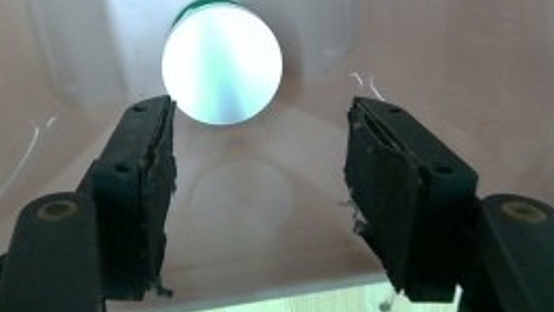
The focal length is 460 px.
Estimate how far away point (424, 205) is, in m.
0.07
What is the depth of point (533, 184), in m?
0.10
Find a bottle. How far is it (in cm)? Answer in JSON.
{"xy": [222, 66], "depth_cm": 15.1}
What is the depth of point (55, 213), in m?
0.07
